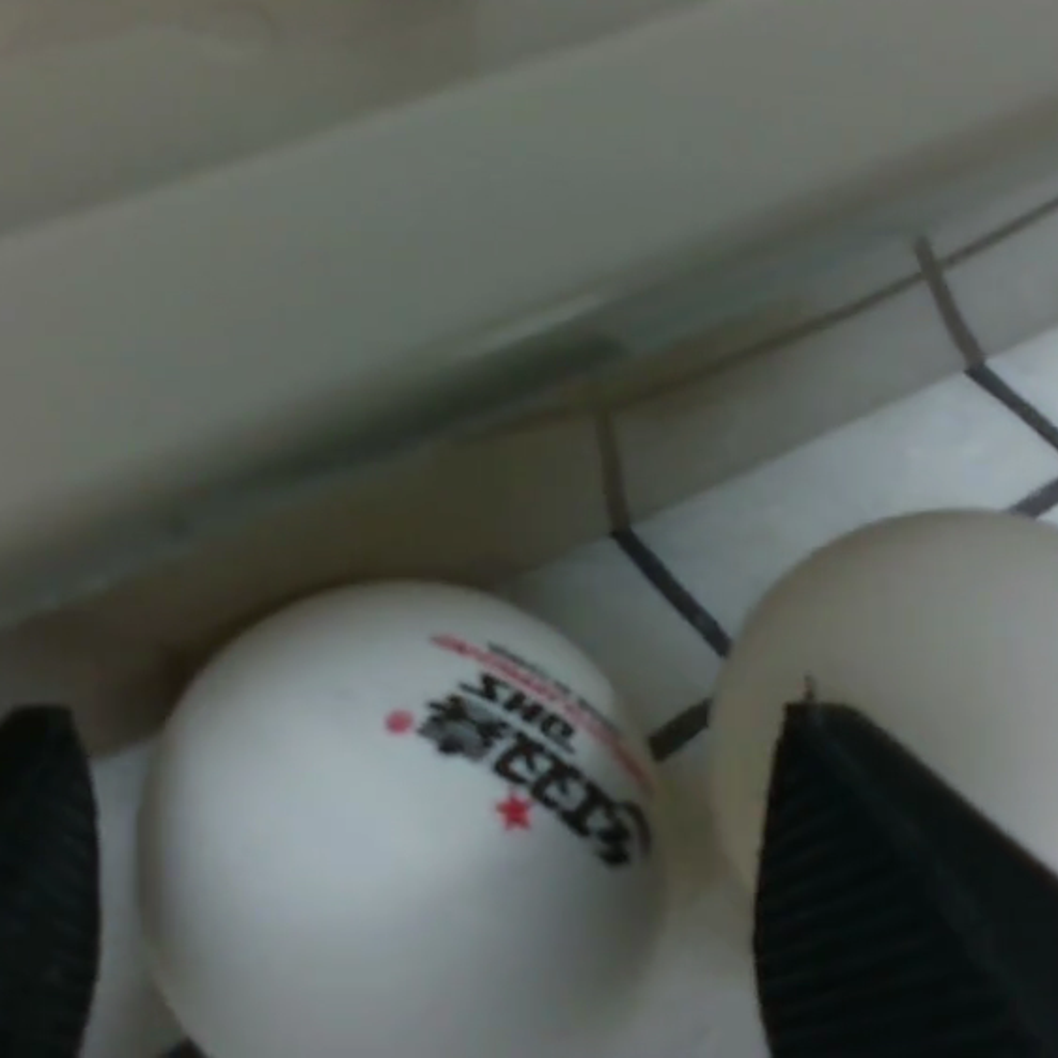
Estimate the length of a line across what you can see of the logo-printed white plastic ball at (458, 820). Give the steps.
Actual size ≈ 3.5 cm
Opposite edges: (141, 820), (653, 820)
Size in the image = 653 - 141 = 512 px
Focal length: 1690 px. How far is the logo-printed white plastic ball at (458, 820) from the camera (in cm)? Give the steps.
Depth = focal length * actual size / size in the image = 1690 * 3.5 / 512 = 11.6 cm
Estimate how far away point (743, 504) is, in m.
0.17
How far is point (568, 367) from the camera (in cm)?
7.1
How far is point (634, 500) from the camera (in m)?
0.16
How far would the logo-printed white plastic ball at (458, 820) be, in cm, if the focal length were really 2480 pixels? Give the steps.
Depth = focal length * actual size / size in the image = 2480 * 3.5 / 512 = 17.0 cm
